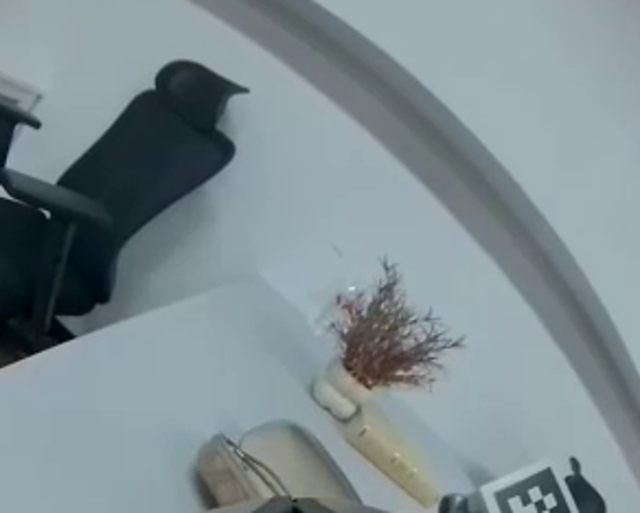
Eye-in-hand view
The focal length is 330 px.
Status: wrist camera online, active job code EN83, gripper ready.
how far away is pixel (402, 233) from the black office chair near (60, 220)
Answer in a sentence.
distance from the black office chair near (60, 220) to pixel (402, 233) is roughly 91.9 centimeters

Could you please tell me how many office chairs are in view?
One office chair

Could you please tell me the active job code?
The active job code is EN83.

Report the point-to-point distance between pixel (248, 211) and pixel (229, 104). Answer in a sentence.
Going straight from pixel (248, 211) to pixel (229, 104) covers 36.2 centimeters.

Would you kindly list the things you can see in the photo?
I can see a black office chair, a white table, a bunch of reddish-brown twigs, a beige item, a pale yellow elongated object and a black-and-white square marker.

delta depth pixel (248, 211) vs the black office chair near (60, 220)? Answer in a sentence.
The additional distance from the camera to pixel (248, 211), beyond the black office chair near (60, 220), is 49.6 centimeters.

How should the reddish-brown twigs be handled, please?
Gently, avoiding the thin, brittle-looking tips

